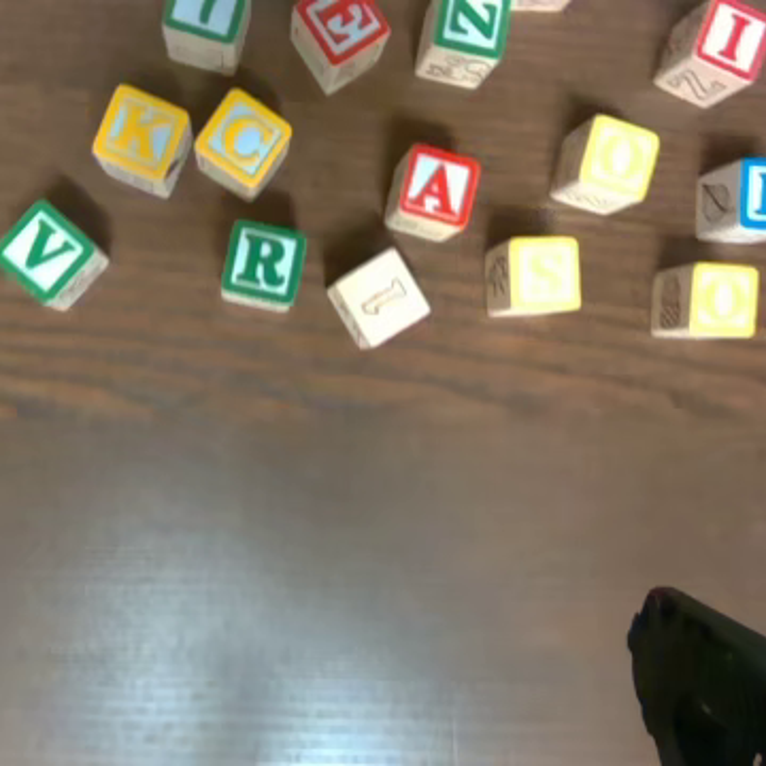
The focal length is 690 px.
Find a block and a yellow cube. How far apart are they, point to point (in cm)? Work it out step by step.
Block: pixel (377, 296), depth ≈ 28.1 cm
Yellow cube: pixel (533, 262), depth ≈ 28.6 cm
Difference in the image plane ≈ 6.7 cm
Depth difference = 28.6 - 28.1 = 0.5 cm
Total distance = √(difference in the image plane² + depth difference²) = √(6.7² + 0.5²) = 6.7 cm
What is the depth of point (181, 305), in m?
0.305
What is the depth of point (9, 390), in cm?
30.0
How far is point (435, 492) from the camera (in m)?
0.317
